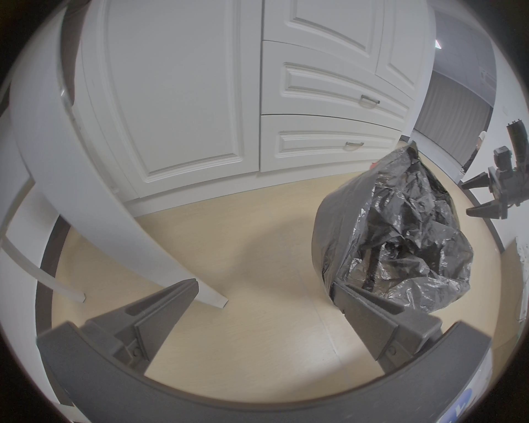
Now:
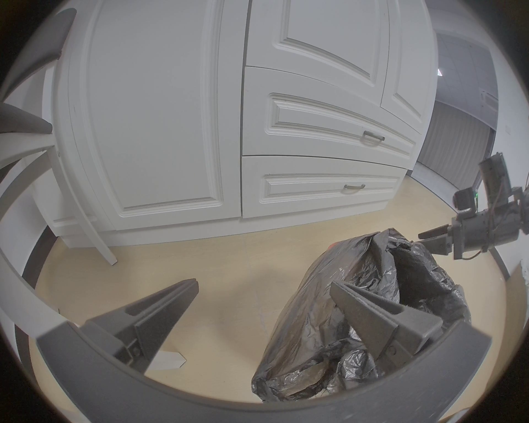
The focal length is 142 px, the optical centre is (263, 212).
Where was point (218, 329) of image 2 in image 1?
[252, 267]
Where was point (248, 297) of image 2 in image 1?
[273, 238]
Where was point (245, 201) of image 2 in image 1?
[262, 156]
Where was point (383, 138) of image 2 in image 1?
[379, 101]
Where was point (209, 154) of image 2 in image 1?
[233, 114]
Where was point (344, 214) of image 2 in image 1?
[346, 171]
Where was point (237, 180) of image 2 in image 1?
[257, 137]
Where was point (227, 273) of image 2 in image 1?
[252, 221]
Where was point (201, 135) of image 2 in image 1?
[226, 97]
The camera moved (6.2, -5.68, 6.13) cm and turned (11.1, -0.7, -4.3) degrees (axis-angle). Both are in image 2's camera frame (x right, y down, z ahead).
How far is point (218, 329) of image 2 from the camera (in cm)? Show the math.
In image 1: (252, 267)
Lens distortion: too large to triangulate
Depth: about 24.6 cm
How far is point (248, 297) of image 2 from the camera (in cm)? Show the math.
In image 1: (273, 238)
Lens distortion: too large to triangulate
Depth: about 31.2 cm
